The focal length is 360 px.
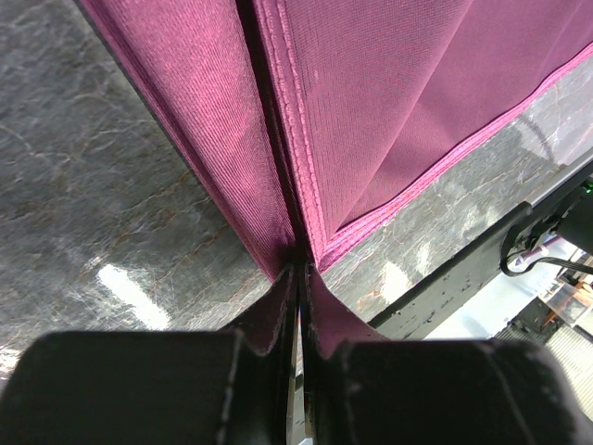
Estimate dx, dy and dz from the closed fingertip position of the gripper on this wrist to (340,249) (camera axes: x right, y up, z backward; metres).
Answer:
(0.019, 0.007, -0.016)

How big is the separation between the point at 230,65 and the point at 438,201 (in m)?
0.156

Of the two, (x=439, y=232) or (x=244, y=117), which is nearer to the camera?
(x=244, y=117)

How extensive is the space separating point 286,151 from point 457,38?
0.264ft

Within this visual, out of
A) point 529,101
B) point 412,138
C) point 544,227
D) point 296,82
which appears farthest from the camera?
point 544,227

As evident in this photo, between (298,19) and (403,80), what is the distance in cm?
5.1

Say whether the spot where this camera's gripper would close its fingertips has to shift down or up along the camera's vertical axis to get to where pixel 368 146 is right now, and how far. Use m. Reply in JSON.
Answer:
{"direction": "up", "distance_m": 0.047}

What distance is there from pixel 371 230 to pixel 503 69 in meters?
0.095

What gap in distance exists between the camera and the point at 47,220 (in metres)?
0.083

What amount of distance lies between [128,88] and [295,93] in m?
0.044

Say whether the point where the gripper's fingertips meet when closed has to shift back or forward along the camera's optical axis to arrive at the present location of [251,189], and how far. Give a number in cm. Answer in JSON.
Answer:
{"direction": "back", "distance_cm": 3.9}

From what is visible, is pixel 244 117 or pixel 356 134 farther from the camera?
pixel 356 134

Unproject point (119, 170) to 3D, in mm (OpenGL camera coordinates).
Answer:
(-44, 13, -86)

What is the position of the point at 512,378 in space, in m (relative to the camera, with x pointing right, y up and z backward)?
(0.019, -0.014, -0.032)

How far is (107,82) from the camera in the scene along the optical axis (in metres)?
0.074

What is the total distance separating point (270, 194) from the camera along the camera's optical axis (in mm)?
117

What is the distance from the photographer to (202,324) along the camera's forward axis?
14.3 centimetres

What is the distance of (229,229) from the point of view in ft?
0.394

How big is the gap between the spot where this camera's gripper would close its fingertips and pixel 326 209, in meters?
0.028

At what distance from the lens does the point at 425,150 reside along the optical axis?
0.164m

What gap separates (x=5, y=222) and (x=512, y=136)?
239mm

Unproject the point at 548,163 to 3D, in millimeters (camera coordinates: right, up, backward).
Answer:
(198, 49, -289)

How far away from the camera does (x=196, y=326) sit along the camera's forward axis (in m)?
0.141

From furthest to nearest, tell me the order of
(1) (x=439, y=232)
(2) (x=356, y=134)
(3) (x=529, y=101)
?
(1) (x=439, y=232)
(3) (x=529, y=101)
(2) (x=356, y=134)

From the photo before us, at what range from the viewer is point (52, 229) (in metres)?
0.085

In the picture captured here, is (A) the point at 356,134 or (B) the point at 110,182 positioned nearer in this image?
(B) the point at 110,182

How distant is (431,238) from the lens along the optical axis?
23.4 centimetres
